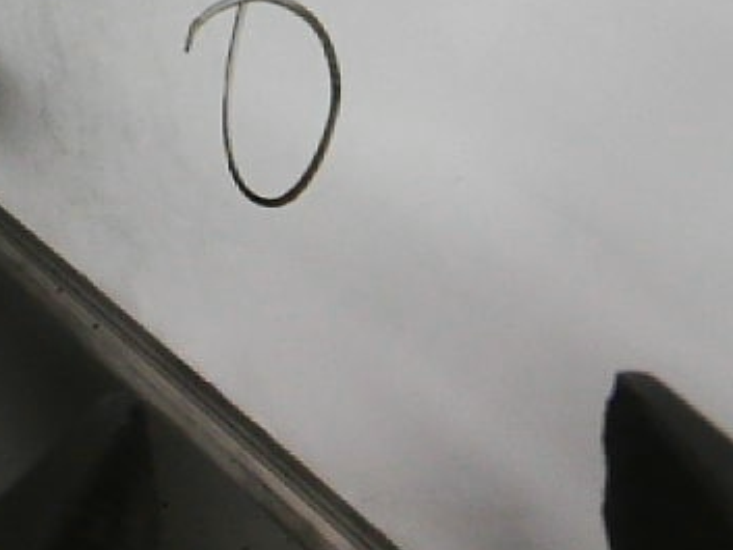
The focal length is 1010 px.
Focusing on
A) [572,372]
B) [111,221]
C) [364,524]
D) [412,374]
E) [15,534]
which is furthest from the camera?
[111,221]

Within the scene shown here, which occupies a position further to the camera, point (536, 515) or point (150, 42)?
point (150, 42)

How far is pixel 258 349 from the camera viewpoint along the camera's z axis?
0.283 metres

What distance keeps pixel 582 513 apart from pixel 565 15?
0.356 feet

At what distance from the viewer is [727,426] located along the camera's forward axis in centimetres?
20.2

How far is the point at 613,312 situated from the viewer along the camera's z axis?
0.211 metres

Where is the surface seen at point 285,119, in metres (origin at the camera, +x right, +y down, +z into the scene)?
(-0.021, -0.039, 0.255)

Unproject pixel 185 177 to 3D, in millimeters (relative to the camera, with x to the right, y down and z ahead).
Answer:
(-51, -27, 284)

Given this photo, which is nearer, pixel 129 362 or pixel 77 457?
pixel 77 457

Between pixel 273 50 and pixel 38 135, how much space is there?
0.356 ft

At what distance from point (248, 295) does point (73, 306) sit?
78mm

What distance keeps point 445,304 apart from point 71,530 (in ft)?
0.511

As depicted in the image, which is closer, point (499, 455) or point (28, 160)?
point (499, 455)

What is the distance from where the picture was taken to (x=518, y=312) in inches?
8.90

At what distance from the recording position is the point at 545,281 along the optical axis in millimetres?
219

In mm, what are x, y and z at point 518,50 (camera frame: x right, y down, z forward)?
(32, -47, 209)

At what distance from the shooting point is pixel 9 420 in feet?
4.412

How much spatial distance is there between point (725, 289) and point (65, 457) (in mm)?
138

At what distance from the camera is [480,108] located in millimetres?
218

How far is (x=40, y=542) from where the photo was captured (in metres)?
0.084

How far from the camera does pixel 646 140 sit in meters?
0.197

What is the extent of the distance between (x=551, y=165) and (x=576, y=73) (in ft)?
0.066

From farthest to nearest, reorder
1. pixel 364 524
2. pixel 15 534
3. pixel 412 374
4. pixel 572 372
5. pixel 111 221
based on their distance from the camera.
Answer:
pixel 111 221 → pixel 364 524 → pixel 412 374 → pixel 572 372 → pixel 15 534
